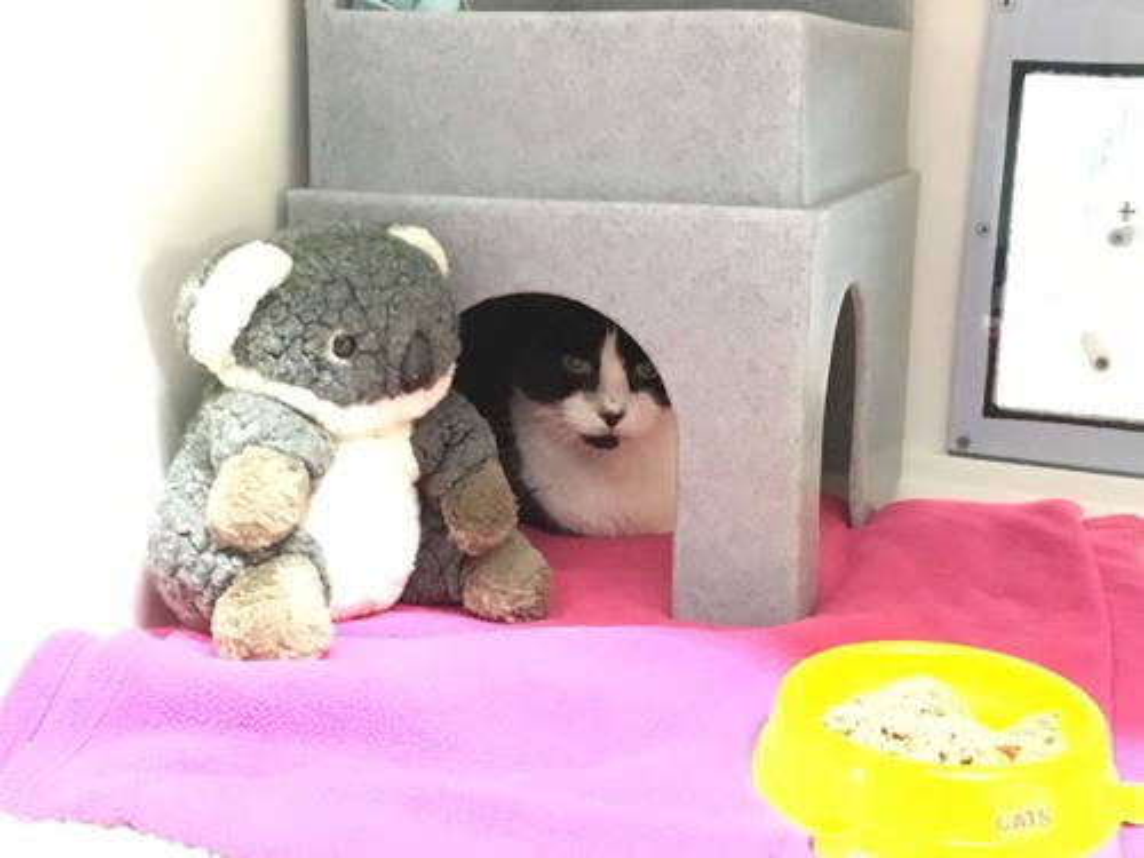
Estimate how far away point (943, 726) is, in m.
0.919
